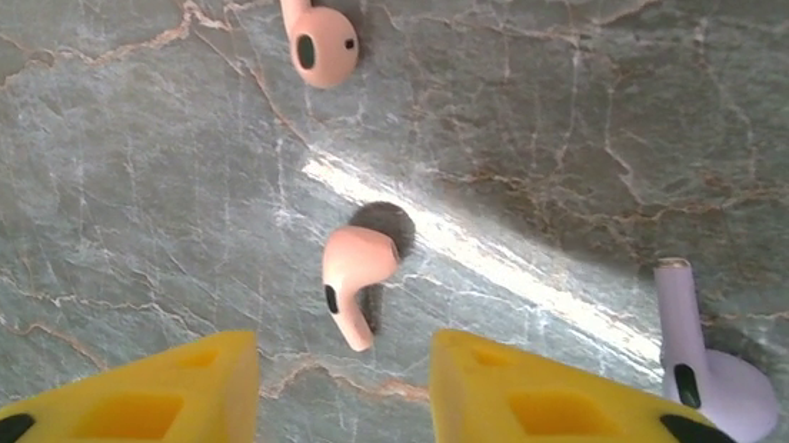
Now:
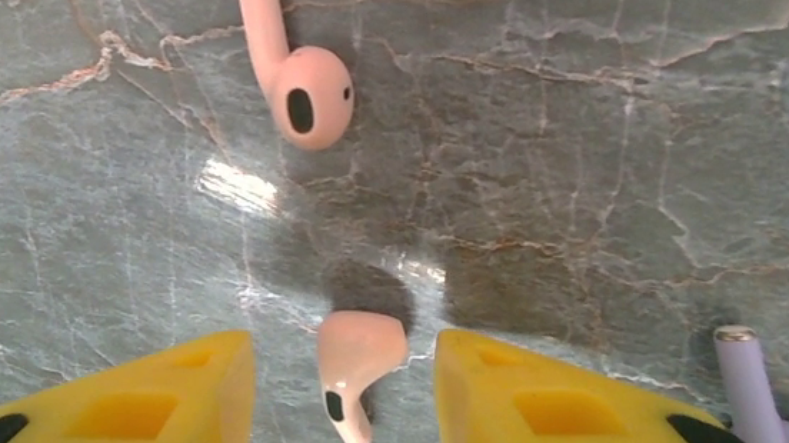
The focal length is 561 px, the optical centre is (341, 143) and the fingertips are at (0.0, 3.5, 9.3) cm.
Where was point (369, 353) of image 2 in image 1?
[365, 261]
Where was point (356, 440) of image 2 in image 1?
[355, 339]
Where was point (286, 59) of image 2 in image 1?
[303, 15]
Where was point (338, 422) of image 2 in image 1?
[336, 314]
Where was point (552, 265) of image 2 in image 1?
[519, 198]
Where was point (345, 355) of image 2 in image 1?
[345, 259]
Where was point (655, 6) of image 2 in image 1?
out of view
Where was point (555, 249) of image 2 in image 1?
[520, 183]
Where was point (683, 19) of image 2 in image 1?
out of view
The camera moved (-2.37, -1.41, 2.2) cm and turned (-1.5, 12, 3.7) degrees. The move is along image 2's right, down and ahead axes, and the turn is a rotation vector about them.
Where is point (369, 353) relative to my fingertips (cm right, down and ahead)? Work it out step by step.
Same point in image 1: (365, 261)
Lens distortion: small
Corrected for the turn = (365, 261) rotated by (1.5, -12, -3.7) degrees = (254, 249)
Disparity in x = 254 - 369 = -115 px
Pixels from centre = 254 - 341 = -87 px
Depth = (focal length * move right - pixels from centre * move ahead) / disparity = (561 * (-2.37) - (-87) * 2.2) / (-115) = (-1329.57 - (-191.4)) / (-115) = -1138.17 / (-115) = 9.9 cm
Right of the camera = (x - centre x) * depth / focal length = (369 - 341) * 9.9 / 561 = 0.5 cm
Down from the camera = (y - centre y) * depth / focal length = (353 - 143) * 9.9 / 561 = 3.7 cm
From the fingertips = (right, down, depth) - fingertips = (0.5, 3.7, 9.9) - (0.0, 3.5, 9.3) = (0.5, 0.2, 0.6) cm
Would the fingertips close on that exact spot? yes
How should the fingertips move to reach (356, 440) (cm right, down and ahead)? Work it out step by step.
Same point in image 1: (355, 339)
Lens distortion: small
Corrected for the turn = (355, 339) rotated by (1.5, -12, -3.7) degrees = (249, 328)
Disparity in y = 328 - 440 = -112 px
Pixels from centre = 328 - 143 = 185 px
Depth = (focal length * move down - pixels from centre * move ahead) / disparity = (561 * (-1.41) - 185 * 2.2) / (-112) = (-791.01 - 407) / (-112) = -1198.01 / (-112) = 10.7 cm
Right of the camera = (x - centre x) * depth / focal length = (356 - 341) * 10.7 / 561 = 0.3 cm
Down from the camera = (y - centre y) * depth / focal length = (440 - 143) * 10.7 / 561 = 5.7 cm
From the fingertips = (right, down, depth) - fingertips = (0.3, 5.7, 10.7) - (0.0, 3.5, 9.3) = (0.3, 2.2, 1.4) cm
Would the fingertips close on that exact spot? no
